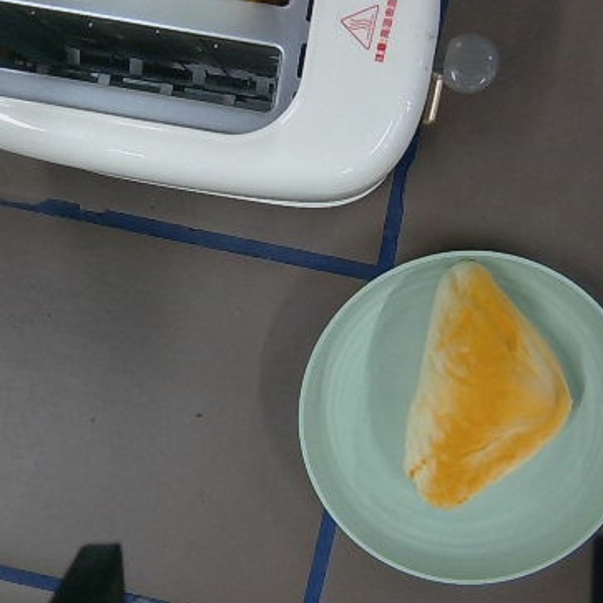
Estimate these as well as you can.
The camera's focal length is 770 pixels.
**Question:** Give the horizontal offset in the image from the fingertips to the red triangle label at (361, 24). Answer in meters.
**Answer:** right 0.013m

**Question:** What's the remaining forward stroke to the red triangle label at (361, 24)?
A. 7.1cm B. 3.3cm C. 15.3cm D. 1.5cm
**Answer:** C

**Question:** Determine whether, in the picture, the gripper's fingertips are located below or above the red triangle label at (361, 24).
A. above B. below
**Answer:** B

